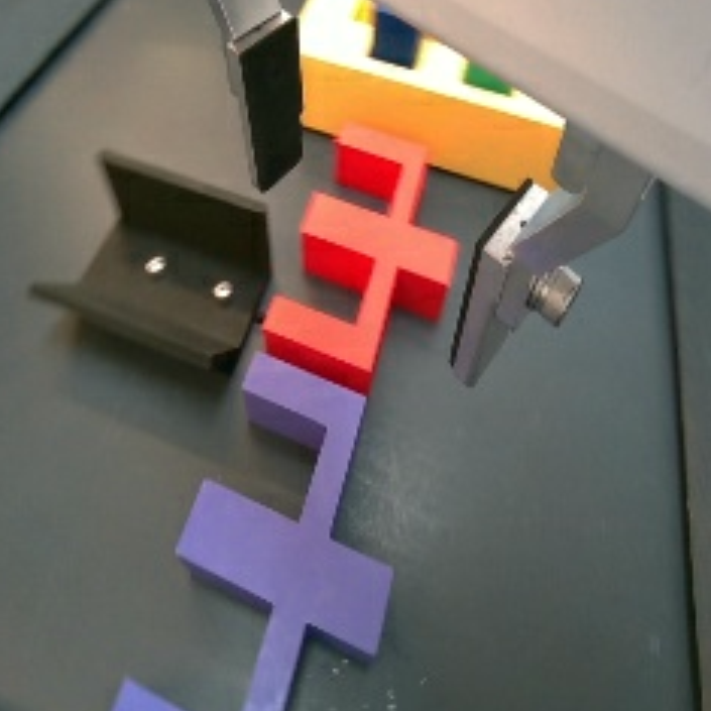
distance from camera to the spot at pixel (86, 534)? 0.252 m.
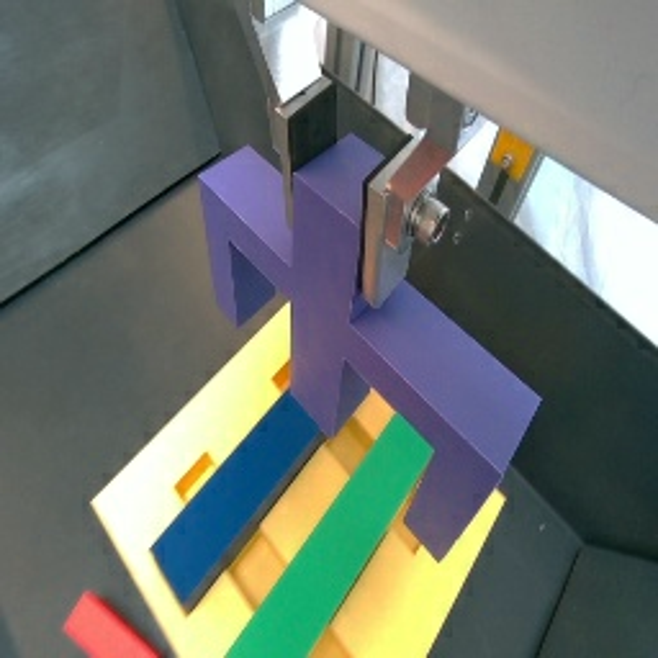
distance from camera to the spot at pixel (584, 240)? 0.366 m.
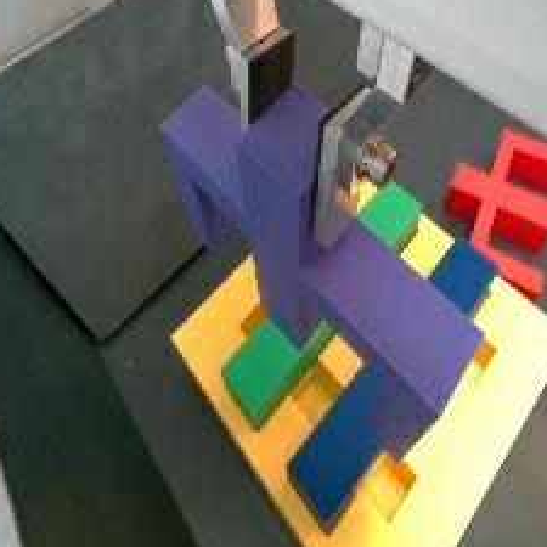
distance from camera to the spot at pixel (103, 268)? 0.381 m.
